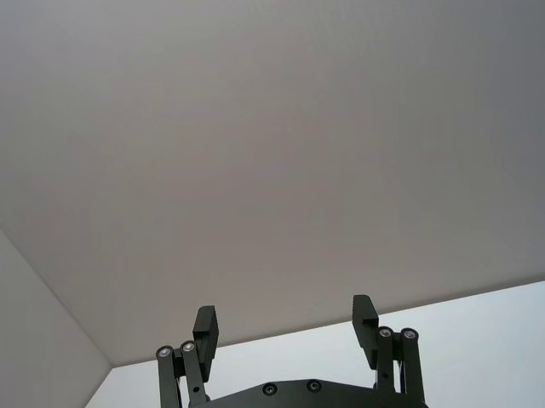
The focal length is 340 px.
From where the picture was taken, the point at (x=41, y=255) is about forty-seven centimetres away.
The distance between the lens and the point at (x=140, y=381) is forty-eight centimetres.
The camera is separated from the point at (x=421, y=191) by thirty-eight centimetres.
